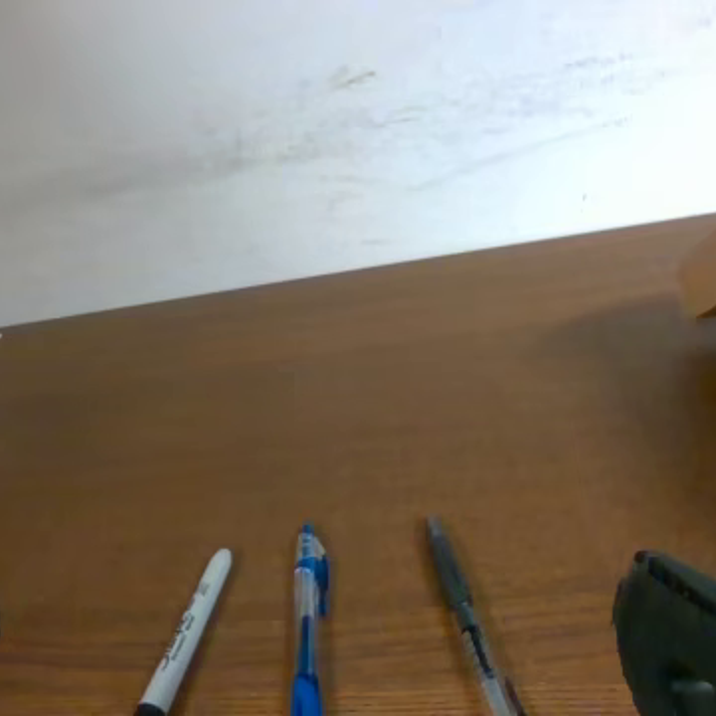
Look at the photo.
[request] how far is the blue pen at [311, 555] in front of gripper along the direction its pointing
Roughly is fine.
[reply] 17 centimeters
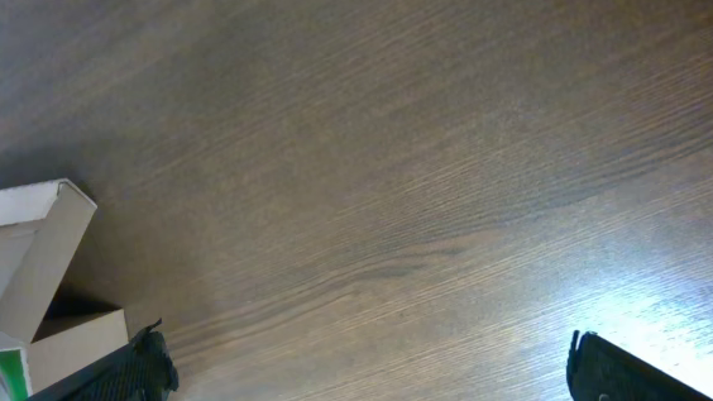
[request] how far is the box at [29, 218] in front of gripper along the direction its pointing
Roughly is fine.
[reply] 25 centimeters
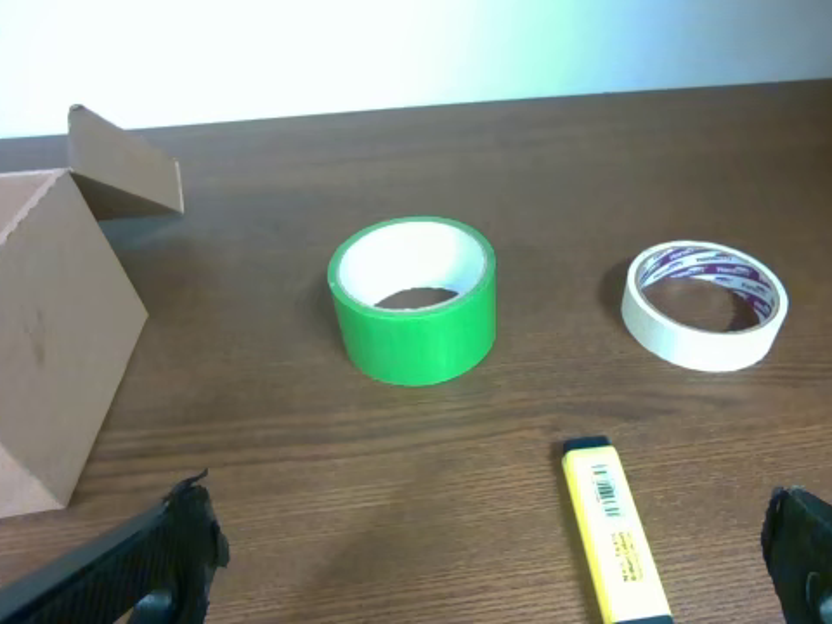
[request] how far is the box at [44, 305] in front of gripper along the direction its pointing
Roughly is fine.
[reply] 15 centimeters
